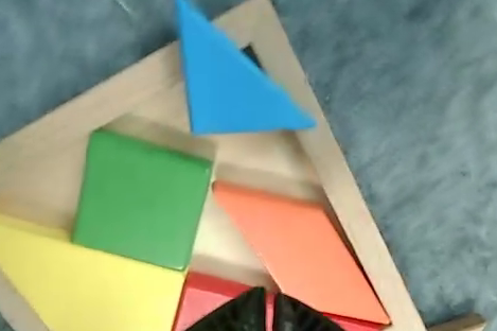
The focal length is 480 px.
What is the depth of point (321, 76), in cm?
14.4
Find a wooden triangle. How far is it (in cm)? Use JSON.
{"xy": [106, 305], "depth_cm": 15.4}
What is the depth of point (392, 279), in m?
0.16
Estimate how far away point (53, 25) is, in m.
0.14
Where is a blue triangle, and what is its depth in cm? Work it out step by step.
Pixel: (233, 98)
Endpoints: (190, 118), (248, 57)
Size in pixels = √((248 − 190)² + (118 − 57)²) = 84 px
Physical size ≈ 2.2 cm
Distance from the camera = focal length × physical size ÷ size in pixels = 480 × 2.2 ÷ 84 = 12.6 cm
